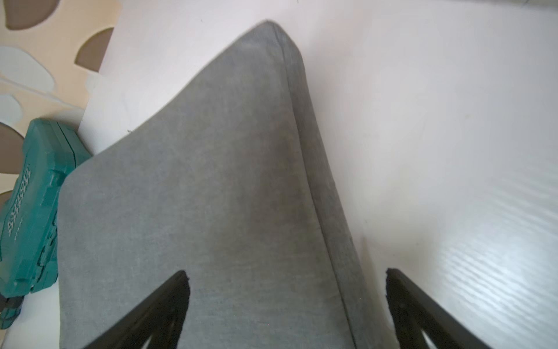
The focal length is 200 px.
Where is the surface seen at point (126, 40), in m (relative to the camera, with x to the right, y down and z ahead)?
(-0.289, -0.234, 0.369)

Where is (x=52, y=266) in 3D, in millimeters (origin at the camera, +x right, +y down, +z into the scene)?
(-392, 150, 336)

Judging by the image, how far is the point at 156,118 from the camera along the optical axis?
20.6 centimetres

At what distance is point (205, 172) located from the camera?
0.160m

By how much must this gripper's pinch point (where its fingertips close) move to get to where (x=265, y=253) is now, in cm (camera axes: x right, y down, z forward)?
(-1.1, 0.2, 4.3)

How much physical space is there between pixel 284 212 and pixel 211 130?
0.087 meters

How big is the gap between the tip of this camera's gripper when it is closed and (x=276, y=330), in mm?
56

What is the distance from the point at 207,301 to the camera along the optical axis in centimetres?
15.6

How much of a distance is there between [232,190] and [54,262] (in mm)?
421

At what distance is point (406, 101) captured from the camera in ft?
0.449

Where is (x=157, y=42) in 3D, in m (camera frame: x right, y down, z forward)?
(-0.196, -0.196, 0.313)

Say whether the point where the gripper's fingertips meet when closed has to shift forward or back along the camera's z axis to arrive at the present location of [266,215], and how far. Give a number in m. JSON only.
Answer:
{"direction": "forward", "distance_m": 0.045}

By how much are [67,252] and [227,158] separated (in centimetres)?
29.4

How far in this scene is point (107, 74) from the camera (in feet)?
1.280

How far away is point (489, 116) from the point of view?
0.116 m

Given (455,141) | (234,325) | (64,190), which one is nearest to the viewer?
(455,141)

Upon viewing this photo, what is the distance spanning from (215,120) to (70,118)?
0.487 metres

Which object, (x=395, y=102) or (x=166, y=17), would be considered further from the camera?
(x=166, y=17)

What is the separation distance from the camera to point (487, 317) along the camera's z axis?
10.6cm

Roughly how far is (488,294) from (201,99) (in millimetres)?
228

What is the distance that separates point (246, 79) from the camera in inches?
5.90

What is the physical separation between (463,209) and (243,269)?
0.482 feet

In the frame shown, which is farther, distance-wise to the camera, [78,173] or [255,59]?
[78,173]

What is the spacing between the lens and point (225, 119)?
155 millimetres

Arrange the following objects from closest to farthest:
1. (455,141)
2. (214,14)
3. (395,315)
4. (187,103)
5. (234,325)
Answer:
(395,315) → (455,141) → (234,325) → (187,103) → (214,14)

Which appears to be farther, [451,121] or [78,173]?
[78,173]

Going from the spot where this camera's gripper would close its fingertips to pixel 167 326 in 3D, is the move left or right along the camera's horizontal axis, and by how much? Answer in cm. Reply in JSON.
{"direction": "left", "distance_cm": 4.8}
